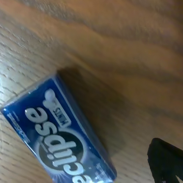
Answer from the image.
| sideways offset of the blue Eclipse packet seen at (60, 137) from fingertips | 0.4cm left |
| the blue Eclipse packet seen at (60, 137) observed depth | 9.5cm |
